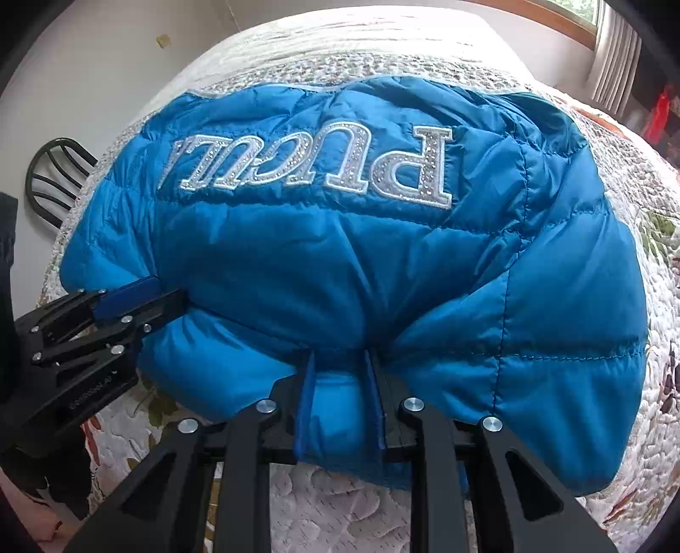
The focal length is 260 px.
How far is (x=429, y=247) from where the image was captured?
11.0 cm

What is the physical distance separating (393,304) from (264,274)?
0.207ft

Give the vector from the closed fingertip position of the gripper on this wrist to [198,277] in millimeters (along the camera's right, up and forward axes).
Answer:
(-83, 44, 7)

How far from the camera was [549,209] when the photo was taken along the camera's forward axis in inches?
3.85

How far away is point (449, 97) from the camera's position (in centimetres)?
12.9

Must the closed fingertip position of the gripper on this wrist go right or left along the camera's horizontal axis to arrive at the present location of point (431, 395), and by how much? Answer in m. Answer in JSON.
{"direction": "right", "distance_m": 0.035}

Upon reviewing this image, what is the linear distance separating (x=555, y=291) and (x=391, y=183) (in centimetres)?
9.1

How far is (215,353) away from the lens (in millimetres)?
122

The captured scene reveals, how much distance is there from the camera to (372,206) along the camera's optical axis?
0.119 metres

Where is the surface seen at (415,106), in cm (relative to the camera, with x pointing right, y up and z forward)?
(5.0, 12.0, 13.6)

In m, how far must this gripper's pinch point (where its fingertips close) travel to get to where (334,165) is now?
0.103

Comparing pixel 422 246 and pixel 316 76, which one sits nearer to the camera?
pixel 422 246

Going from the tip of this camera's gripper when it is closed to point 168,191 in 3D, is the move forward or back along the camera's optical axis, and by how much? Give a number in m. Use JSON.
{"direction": "forward", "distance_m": 0.029}

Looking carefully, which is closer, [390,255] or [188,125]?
[390,255]

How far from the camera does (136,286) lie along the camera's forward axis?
0.136 metres

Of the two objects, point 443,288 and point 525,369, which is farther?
point 443,288

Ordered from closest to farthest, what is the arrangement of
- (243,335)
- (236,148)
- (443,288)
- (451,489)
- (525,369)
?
(451,489)
(525,369)
(443,288)
(243,335)
(236,148)

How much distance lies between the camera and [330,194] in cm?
12.4

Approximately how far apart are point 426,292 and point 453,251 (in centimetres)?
2.2

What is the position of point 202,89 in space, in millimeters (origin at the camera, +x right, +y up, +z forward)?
(-269, 392, 344)

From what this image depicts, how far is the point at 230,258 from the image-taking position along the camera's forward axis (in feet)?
0.416

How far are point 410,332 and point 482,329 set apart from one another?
0.030 m

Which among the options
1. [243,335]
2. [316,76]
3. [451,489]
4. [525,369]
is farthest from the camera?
[316,76]

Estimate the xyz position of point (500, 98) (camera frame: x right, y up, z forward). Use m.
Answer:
(0.122, 0.146, 0.130)

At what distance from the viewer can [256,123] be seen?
16.3cm

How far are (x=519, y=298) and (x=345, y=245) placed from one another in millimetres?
79

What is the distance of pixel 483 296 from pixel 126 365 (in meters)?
0.163
